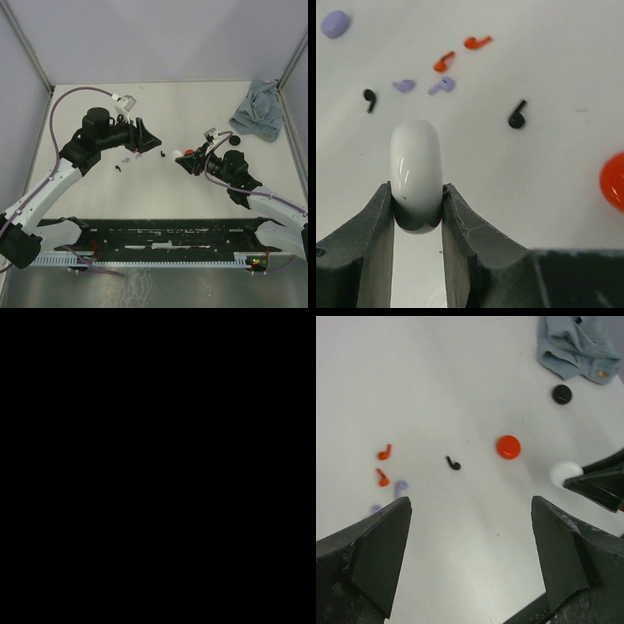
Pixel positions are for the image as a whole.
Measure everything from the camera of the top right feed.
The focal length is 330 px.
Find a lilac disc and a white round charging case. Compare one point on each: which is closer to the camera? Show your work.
Lilac disc: pixel (335, 24), depth ≈ 52.6 cm
White round charging case: pixel (416, 171), depth ≈ 12.5 cm
Comparison: 12.5 < 52.6
Closer to the camera: white round charging case
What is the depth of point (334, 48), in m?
0.529
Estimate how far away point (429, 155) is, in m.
0.129
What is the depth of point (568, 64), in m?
0.319
